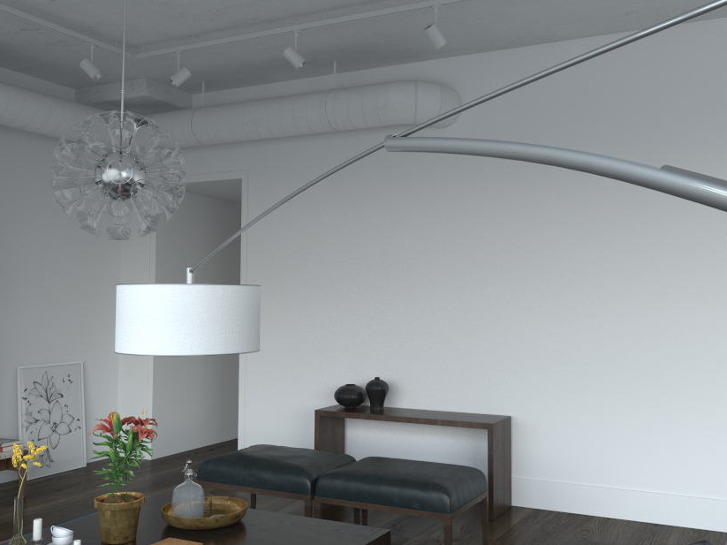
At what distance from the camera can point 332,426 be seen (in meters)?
5.89

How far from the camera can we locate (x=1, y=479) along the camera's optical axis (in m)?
6.17

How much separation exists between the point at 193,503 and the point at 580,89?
3653mm

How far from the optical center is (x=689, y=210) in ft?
16.2

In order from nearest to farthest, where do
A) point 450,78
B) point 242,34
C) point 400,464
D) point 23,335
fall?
1. point 400,464
2. point 242,34
3. point 450,78
4. point 23,335

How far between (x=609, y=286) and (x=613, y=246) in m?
0.27

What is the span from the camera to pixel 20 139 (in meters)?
6.34

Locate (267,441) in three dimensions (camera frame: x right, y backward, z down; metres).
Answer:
(-0.78, -6.44, 1.37)

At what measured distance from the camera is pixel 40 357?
256 inches

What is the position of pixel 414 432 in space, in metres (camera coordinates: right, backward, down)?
(0.38, -5.82, 1.18)

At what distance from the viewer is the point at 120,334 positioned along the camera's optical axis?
2301 mm

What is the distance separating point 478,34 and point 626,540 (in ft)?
11.0

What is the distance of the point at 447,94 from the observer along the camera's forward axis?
18.3 ft

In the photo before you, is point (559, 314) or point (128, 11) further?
point (559, 314)

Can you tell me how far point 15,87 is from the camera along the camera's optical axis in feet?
19.0

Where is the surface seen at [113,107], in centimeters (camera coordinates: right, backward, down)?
(-218, -688, -144)

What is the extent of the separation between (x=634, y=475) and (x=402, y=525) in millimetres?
1540

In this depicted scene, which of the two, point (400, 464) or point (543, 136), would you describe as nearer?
point (400, 464)

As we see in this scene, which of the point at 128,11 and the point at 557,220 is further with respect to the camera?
the point at 557,220

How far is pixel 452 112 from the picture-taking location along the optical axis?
3.98ft

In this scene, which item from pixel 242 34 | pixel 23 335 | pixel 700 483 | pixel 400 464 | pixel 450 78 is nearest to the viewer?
pixel 400 464

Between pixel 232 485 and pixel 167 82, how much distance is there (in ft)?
11.5

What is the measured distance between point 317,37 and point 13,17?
1953 millimetres
